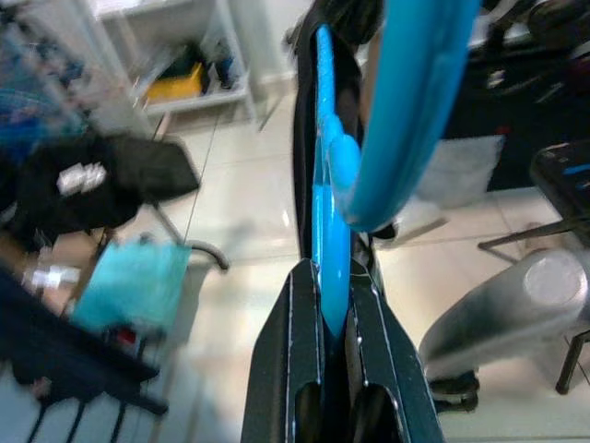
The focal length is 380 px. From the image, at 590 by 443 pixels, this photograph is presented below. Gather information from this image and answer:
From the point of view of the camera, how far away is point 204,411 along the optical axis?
99.9 cm

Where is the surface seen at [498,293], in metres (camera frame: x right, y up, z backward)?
(0.253, -0.089, -0.457)

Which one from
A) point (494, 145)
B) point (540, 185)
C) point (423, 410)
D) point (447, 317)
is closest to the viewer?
point (423, 410)

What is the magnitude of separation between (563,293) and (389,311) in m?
0.420

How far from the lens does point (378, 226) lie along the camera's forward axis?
68mm

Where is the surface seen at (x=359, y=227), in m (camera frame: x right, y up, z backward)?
(0.012, -0.001, -0.068)

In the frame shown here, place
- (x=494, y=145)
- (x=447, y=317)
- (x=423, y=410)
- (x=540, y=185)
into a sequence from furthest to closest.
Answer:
(x=494, y=145), (x=540, y=185), (x=447, y=317), (x=423, y=410)

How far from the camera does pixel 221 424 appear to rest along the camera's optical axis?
0.970m

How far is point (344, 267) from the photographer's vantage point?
0.080 metres

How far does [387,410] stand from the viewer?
63mm

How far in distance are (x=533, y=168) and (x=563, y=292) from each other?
0.541 meters

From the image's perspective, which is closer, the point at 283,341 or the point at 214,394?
the point at 283,341

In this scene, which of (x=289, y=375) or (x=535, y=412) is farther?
(x=535, y=412)

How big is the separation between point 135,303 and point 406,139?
110.0 cm

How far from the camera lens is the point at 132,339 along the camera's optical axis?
1081 mm

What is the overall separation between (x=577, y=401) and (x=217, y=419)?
87.5 centimetres

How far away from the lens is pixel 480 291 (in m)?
0.492

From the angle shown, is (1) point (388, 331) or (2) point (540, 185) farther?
(2) point (540, 185)

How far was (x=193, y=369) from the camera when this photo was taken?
1086mm

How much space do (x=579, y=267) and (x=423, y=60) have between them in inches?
17.92

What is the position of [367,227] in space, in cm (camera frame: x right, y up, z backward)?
(1.3, -0.1, -6.8)

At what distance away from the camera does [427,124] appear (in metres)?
0.061

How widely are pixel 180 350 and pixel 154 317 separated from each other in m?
0.166
